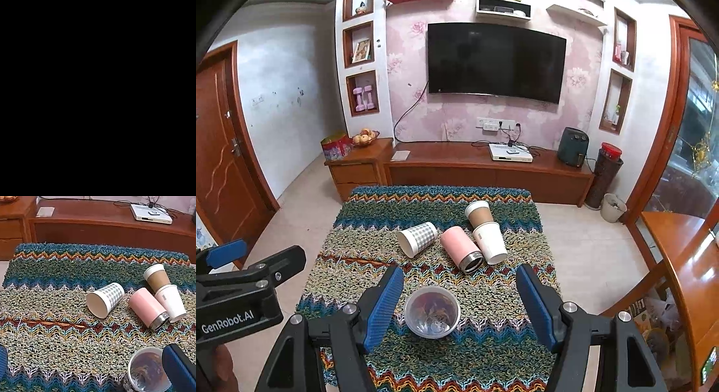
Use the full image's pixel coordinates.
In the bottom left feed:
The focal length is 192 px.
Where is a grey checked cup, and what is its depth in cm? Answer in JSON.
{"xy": [105, 299], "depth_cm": 45.0}
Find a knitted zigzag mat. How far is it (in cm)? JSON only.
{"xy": [51, 342], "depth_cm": 44.7}
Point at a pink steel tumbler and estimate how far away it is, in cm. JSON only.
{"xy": [148, 308], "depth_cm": 45.2}
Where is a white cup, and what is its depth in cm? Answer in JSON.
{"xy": [171, 302], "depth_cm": 46.5}
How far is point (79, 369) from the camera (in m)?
0.409
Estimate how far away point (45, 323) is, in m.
0.484
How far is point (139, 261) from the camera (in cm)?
64.2
